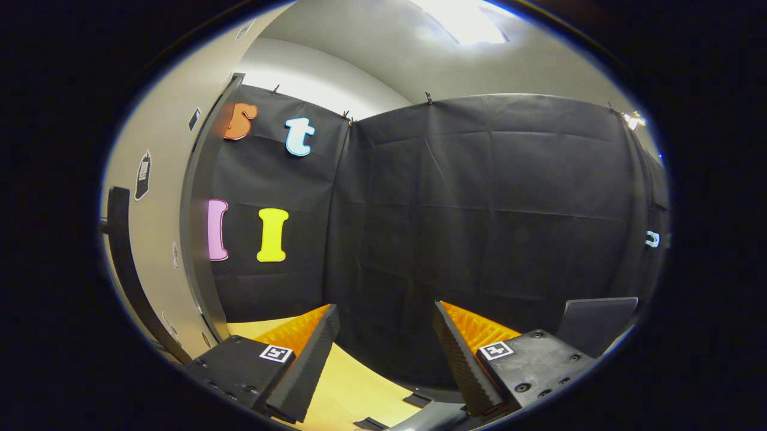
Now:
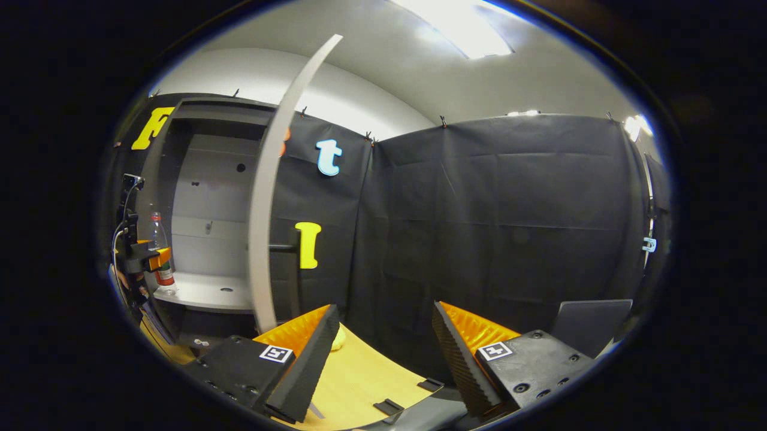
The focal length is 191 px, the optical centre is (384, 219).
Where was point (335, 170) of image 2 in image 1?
[306, 150]
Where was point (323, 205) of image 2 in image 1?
[292, 189]
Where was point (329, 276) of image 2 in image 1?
[299, 270]
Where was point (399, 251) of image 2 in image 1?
[377, 241]
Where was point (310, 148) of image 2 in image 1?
[279, 126]
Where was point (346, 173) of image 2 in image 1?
[319, 154]
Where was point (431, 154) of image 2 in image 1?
[415, 131]
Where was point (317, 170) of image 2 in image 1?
[285, 150]
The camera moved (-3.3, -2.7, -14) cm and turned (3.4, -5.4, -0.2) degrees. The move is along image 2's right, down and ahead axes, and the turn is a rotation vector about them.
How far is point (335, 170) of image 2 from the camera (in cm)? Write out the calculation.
Same point in image 1: (306, 150)
Lens distortion: too large to triangulate
Depth ~ 118.9 cm
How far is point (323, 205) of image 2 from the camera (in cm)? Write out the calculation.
Same point in image 1: (292, 189)
Lens distortion: too large to triangulate
Depth ~ 114.6 cm
